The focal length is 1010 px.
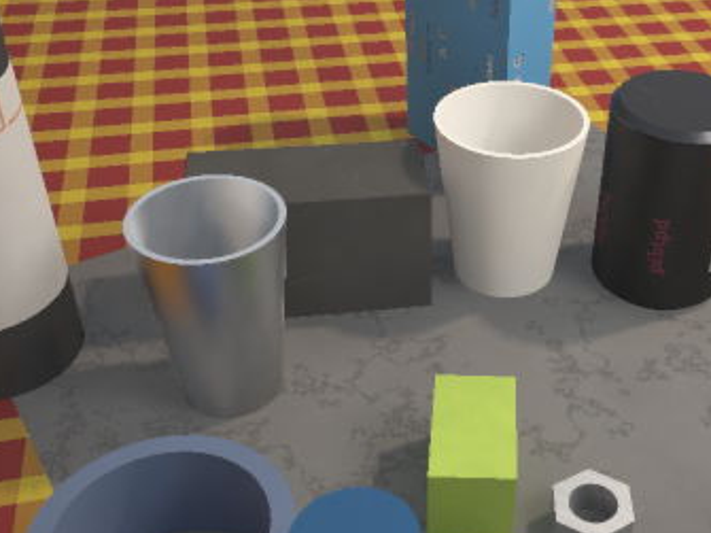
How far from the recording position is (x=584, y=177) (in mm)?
638

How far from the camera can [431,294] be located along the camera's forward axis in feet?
1.81

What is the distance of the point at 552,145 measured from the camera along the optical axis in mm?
541

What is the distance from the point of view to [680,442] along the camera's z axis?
0.45 metres

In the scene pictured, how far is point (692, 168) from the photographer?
47.0 centimetres

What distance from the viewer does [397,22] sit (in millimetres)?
834

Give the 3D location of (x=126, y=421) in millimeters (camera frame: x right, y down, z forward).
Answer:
(-103, 71, 487)

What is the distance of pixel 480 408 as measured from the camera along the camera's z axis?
16.82 inches

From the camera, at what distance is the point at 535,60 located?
589mm

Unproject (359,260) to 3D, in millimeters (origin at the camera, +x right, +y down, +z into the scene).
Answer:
(3, -3, 520)

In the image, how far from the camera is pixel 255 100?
0.73 meters
